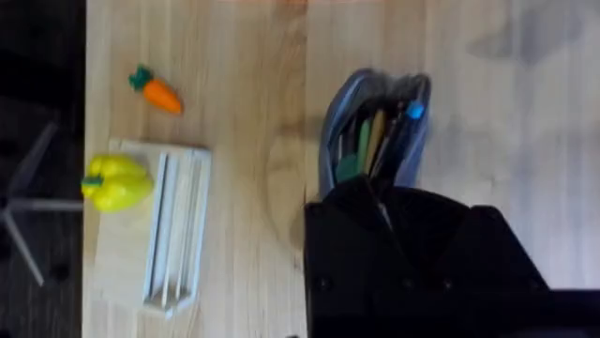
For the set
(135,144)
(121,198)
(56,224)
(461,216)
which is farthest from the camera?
(56,224)

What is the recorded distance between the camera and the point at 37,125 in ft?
4.93

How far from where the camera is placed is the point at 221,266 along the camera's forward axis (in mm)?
443

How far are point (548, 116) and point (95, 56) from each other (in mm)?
583

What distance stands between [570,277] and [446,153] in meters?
0.18

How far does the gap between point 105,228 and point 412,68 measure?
0.41m

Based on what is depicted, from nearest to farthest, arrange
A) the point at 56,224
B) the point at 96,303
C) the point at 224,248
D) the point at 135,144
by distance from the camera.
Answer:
the point at 135,144
the point at 224,248
the point at 96,303
the point at 56,224

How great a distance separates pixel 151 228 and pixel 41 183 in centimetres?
144.3

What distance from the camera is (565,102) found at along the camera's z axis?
14.36 inches

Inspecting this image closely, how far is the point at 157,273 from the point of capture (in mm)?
413

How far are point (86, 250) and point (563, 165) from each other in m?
0.60

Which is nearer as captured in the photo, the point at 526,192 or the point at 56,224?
the point at 526,192

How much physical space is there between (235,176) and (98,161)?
15.4 centimetres

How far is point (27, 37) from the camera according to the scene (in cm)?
155.3

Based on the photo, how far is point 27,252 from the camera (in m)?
1.34

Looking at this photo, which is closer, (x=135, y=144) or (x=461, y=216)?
(x=461, y=216)

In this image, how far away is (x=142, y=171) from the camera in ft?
1.25

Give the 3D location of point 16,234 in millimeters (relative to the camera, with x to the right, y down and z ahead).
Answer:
(-1086, 238, 1319)

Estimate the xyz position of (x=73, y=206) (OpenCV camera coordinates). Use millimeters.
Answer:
(-883, 132, 1347)

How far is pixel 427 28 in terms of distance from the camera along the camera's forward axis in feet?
1.28

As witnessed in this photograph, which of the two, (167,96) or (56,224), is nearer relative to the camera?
(167,96)

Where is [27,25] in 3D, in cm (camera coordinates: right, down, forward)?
(-122.7, -66.7, 155.3)

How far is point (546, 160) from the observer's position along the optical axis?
36.9 centimetres
